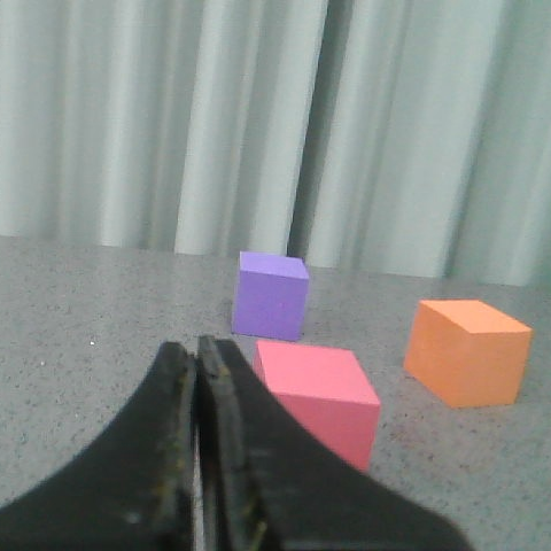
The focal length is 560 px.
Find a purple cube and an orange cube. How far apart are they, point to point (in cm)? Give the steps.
Purple cube: pixel (270, 295), depth ≈ 49.3 cm
Orange cube: pixel (466, 351), depth ≈ 40.9 cm
Difference across the image ≈ 13.4 cm
Depth difference = 49.3 - 40.9 = 8.4 cm
Distance = √(difference across the image² + depth difference²) = √(13.4² + 8.4²) = 15.8 cm
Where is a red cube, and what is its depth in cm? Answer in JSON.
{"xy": [320, 400], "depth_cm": 29.4}
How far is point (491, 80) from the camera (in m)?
0.70
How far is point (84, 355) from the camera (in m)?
0.43
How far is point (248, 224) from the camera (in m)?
0.75
